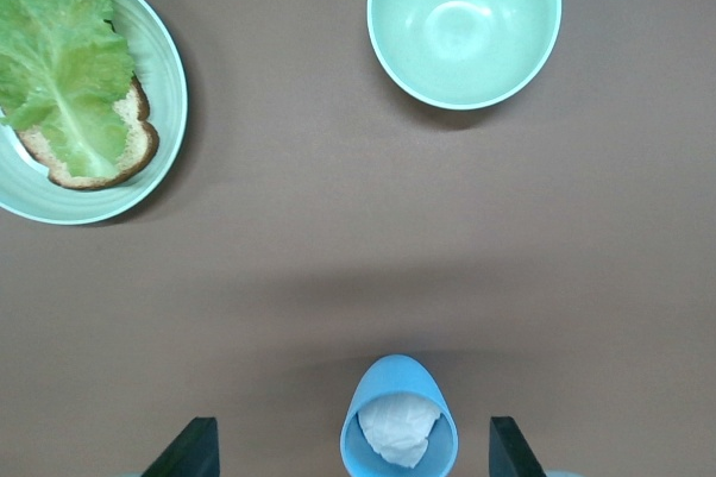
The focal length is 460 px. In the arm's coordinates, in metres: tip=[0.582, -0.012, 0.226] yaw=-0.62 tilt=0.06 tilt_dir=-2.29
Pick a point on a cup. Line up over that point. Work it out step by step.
Cup: pixel (395, 382)
Going straight down, the gripper lands at: (374, 286)
Offset right in the image ≈ 0.017 m
Offset up in the image ≈ -0.051 m
Image right, in the arm's axes = (cos(yaw), sin(yaw)) = (cos(-0.62), sin(-0.62)) = (0.814, -0.581)
Image up, in the arm's axes = (-sin(yaw), cos(yaw)) = (0.581, 0.814)
Move = offset right * image right + offset up * image up = 0.017 * (0.814, -0.581) + (-0.051) * (0.581, 0.814) = (-0.016, -0.051) m
Goal = tip + move = (0.582, -0.012) + (-0.016, -0.051) = (0.566, -0.063) m
Distance to move = sqrt((-0.016)^2 + (-0.051)^2) = 0.053 m
Lined up to begin with (within 0.02 m)? 0.053 >= 0.02, so no
